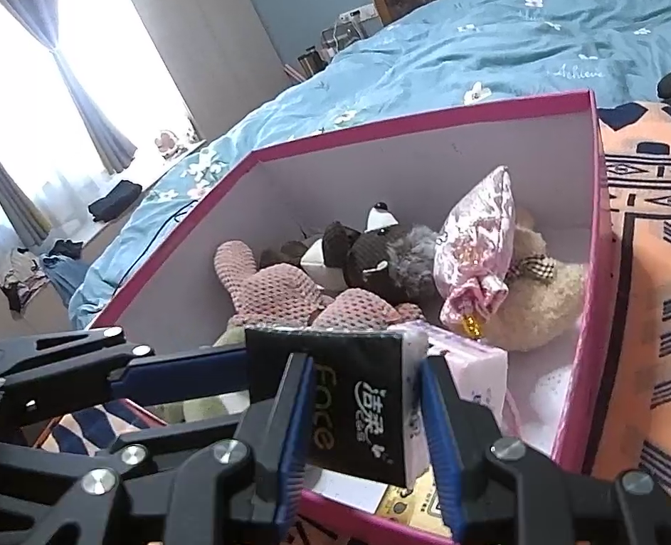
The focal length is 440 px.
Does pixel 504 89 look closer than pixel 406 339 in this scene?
No

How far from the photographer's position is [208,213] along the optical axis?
0.352 meters

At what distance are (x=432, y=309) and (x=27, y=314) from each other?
2.163 metres

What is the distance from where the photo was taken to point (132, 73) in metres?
2.162

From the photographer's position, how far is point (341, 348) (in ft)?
0.412

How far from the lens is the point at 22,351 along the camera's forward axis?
149 millimetres

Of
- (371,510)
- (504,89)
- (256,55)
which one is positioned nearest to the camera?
(371,510)

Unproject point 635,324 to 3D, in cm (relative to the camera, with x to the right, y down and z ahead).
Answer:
(16.9, 3.1, 20.5)

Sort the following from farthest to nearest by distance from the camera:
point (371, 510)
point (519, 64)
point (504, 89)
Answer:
point (519, 64) → point (504, 89) → point (371, 510)

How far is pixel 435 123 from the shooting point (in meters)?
0.274

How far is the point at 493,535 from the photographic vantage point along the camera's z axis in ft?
0.213

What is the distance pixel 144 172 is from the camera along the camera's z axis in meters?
2.360

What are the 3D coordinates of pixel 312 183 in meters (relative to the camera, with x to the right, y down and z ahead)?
(-0.020, -0.077, 0.374)

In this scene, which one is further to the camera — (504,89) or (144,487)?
(504,89)

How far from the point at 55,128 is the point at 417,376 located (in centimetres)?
263.3

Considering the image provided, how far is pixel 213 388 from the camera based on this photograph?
0.154 metres

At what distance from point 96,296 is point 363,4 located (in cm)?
205.0

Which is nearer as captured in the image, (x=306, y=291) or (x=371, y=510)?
(x=371, y=510)

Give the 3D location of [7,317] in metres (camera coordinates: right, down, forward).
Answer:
(-1.595, 0.231, 1.675)

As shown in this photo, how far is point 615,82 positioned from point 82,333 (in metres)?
0.867

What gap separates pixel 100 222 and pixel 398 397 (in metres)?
2.440

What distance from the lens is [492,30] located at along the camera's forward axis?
0.912 m

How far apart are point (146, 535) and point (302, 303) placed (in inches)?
8.26
